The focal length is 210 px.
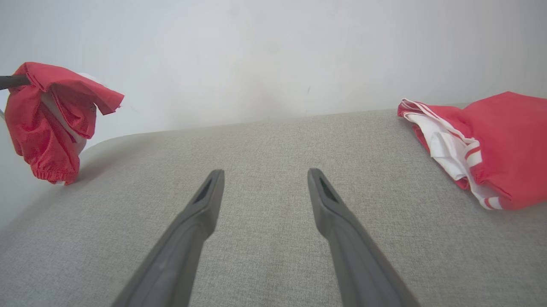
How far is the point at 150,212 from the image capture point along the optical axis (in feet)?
0.80

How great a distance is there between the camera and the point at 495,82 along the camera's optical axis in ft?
1.30

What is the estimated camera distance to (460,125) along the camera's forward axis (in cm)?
22.0

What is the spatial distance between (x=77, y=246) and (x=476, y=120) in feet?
1.51

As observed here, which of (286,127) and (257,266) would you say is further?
(286,127)

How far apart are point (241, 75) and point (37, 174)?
0.42 meters

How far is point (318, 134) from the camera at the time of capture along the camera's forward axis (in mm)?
309

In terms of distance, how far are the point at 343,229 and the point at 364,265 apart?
0.044 ft

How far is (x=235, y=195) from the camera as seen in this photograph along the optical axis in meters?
0.23

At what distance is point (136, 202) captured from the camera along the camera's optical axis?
0.866 feet

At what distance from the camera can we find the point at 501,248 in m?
0.14

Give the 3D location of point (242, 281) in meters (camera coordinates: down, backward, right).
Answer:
(0.102, -0.162, -0.024)

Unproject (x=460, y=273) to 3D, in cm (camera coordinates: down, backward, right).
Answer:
(8.2, -13.4, 12.5)

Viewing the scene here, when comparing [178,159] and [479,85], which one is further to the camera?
[479,85]

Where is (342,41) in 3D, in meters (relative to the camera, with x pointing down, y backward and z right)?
(-0.225, -0.427, 0.141)

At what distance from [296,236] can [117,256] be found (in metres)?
0.18

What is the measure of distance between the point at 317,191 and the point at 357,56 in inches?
17.21

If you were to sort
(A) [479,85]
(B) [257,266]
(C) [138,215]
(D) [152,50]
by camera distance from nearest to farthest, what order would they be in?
(B) [257,266] < (C) [138,215] < (A) [479,85] < (D) [152,50]

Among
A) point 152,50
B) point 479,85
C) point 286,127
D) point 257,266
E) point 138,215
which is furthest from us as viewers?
point 152,50

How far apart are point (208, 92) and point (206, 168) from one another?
339 mm

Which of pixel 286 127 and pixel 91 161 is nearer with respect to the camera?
pixel 286 127

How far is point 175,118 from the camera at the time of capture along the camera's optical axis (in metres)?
0.64

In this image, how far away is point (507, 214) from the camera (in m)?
0.16
